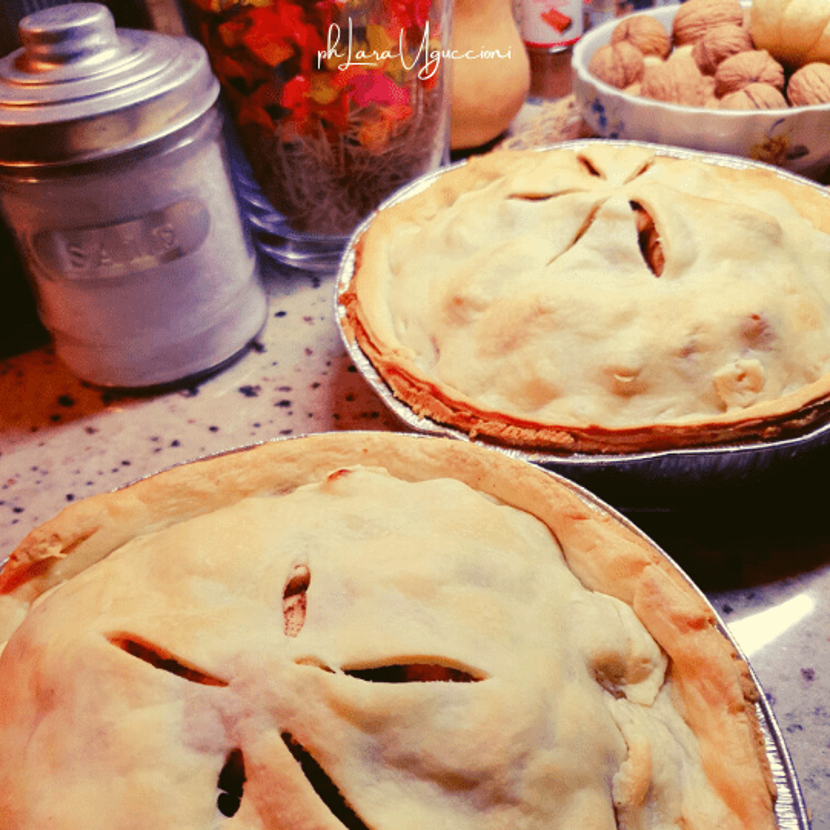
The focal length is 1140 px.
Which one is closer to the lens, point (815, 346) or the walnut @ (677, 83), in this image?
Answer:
point (815, 346)
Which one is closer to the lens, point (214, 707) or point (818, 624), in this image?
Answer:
point (214, 707)
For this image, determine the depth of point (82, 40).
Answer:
484 mm
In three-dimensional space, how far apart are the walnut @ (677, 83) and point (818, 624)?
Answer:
312 mm
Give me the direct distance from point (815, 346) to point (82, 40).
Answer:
339 mm
